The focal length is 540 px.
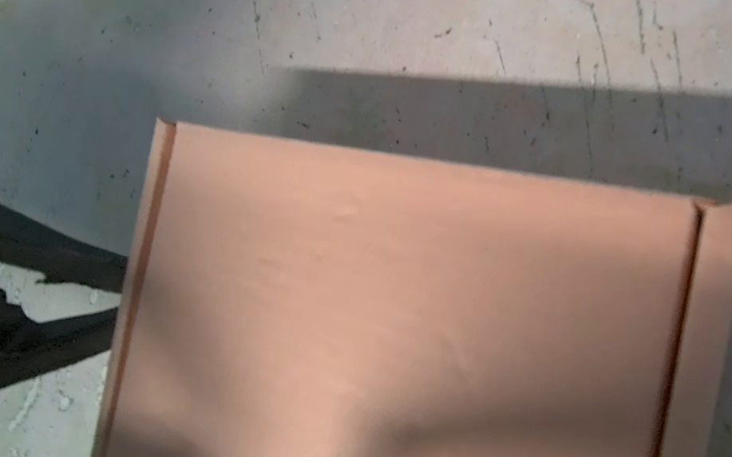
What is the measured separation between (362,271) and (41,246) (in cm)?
11.0

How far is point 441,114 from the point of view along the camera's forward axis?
16.0 centimetres

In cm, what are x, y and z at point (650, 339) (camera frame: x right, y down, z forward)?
(4.5, 1.6, 7.7)

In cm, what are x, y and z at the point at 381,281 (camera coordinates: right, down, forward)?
(0.5, 1.0, 11.4)

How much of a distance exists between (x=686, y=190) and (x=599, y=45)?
0.042 meters

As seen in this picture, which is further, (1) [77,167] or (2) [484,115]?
(1) [77,167]

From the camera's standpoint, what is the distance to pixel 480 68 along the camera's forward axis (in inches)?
5.98

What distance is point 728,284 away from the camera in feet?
0.238

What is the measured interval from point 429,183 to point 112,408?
0.116 meters

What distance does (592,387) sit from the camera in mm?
83

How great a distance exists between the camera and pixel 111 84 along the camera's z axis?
0.949 ft

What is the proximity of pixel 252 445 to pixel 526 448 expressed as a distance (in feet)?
0.227

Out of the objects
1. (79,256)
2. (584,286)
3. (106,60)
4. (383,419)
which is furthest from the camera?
(106,60)

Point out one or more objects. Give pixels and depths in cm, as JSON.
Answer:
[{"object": "lid", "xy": [411, 310], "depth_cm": 10.8}]

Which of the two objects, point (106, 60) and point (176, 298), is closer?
point (176, 298)

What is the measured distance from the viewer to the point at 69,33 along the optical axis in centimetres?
32.3

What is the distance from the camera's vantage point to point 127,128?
27.5 centimetres

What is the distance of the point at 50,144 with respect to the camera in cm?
32.1
